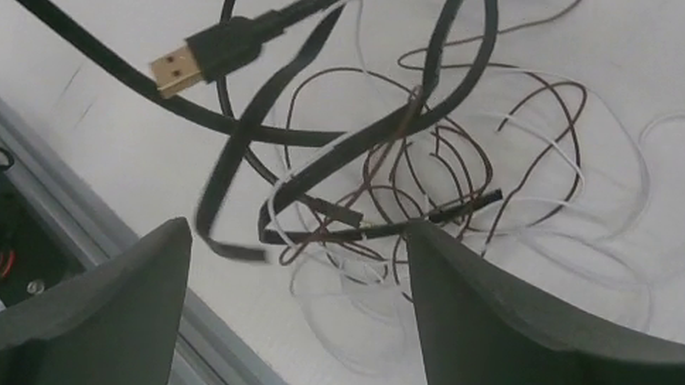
Question: To set a cup down as far from the gold USB plug at <201, 58> as possible, which side of the image should it go on, right or left?
Answer: right

Question: Poking the wiry knot at <405, 174> so it drifts toward the gold USB plug at <201, 58>: right or left side, as the camera sees it?
Answer: right

